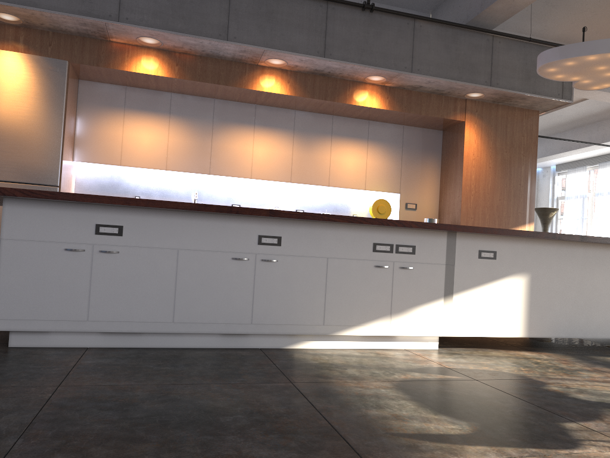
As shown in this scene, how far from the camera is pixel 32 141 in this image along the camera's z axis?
5066mm

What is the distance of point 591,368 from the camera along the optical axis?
12.0 ft

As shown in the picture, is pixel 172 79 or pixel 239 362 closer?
pixel 239 362

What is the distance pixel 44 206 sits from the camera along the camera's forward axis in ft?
10.7

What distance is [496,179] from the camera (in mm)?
6645

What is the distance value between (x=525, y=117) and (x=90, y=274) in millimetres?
5618

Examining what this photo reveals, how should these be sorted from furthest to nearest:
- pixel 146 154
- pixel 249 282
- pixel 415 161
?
pixel 415 161
pixel 146 154
pixel 249 282

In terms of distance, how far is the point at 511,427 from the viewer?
2.20m

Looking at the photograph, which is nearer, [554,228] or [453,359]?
[453,359]

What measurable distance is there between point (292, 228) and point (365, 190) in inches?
125

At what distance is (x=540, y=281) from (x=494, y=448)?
2666 millimetres

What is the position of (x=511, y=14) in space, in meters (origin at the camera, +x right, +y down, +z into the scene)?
(2.04, -2.51, 5.86)

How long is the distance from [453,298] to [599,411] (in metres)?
1.62

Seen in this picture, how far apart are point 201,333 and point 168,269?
0.48m

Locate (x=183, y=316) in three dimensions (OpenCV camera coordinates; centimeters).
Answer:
(-95, 50, 348)

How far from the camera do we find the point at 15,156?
5019 mm

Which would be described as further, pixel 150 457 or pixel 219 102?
pixel 219 102

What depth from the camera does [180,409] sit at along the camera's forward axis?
218cm

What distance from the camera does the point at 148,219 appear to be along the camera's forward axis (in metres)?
3.43

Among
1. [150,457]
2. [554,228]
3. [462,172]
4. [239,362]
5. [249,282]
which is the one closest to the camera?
[150,457]

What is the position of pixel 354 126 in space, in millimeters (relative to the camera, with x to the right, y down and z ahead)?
(344, -1449, 6688)

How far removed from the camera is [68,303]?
3282 millimetres

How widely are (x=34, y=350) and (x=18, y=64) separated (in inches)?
127
